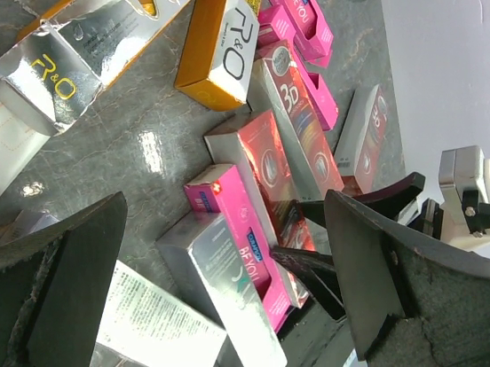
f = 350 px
- Looking at this shot, are the fingertips on the right side of the blue label near x=251, y=238?
- no
- With the gripper held still, would the box near x=72, y=54 need to move right to line up with it?
- yes
- Would the fingertips end up beyond the box near x=72, y=54 if the gripper moved forward exactly 10 cm?
- yes
- Within the camera frame, is the blue label near x=251, y=238 situated up or down from the box near x=72, y=54?
- down
- The blue label near x=251, y=238 is fixed in place. Closer to the camera or farther from it: which way does the box near x=72, y=54 have to go to reach it?
- farther
